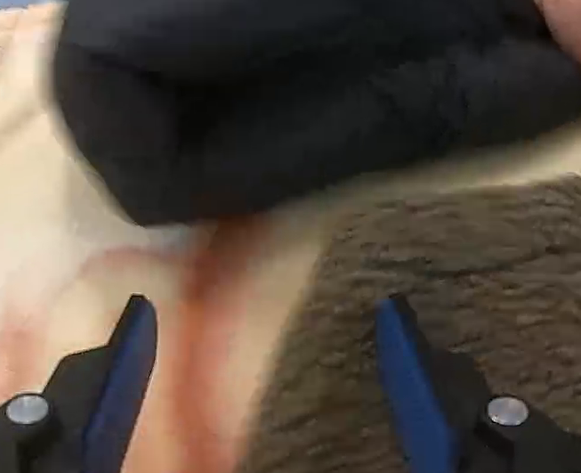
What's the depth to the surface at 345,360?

That's 10.9 centimetres.

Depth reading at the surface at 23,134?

Estimated at 35.4 centimetres.

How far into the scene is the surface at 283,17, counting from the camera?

16.8 centimetres.

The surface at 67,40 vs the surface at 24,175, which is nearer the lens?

The surface at 67,40, I think.

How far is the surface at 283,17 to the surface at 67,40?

My estimate is 7.5 centimetres.

